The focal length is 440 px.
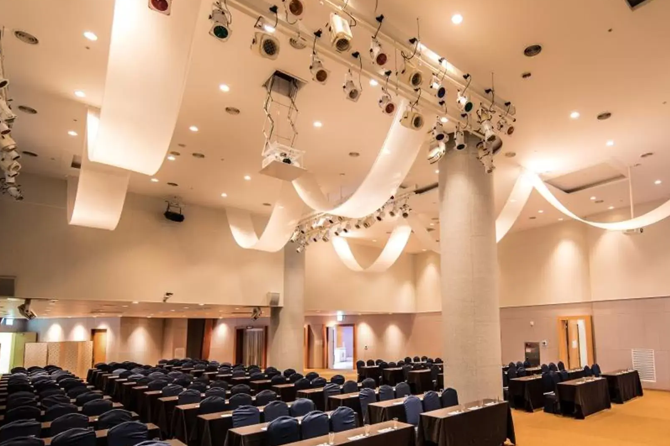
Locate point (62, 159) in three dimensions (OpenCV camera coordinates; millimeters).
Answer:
(-5740, -1209, 11009)

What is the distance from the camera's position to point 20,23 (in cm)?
633

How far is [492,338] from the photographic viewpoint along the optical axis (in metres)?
7.25

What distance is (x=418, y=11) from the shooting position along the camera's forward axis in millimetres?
5480

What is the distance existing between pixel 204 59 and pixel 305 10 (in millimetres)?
1839

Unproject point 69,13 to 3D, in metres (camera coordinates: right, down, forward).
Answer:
(-2.93, -2.30, 6.03)

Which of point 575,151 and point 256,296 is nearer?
point 575,151

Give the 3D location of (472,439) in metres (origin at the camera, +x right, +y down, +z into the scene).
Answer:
(1.86, 2.90, 5.26)

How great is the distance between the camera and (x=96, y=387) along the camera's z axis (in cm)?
1247

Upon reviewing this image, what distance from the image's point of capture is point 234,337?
2175 cm

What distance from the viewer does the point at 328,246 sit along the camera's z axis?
675 inches

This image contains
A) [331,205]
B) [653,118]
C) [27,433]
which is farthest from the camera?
[331,205]

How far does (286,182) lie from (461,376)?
17.6 feet

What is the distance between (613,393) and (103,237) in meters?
13.3

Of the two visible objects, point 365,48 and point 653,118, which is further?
point 653,118

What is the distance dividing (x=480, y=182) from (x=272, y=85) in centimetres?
387

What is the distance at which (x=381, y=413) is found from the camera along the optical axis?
561 centimetres

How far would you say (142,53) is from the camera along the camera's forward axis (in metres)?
4.87

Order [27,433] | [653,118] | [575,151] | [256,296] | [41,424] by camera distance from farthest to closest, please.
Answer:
1. [256,296]
2. [575,151]
3. [653,118]
4. [41,424]
5. [27,433]

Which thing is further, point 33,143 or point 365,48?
point 33,143

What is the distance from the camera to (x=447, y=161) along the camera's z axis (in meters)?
8.06

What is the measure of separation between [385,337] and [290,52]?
52.9ft

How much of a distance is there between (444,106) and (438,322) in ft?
46.7
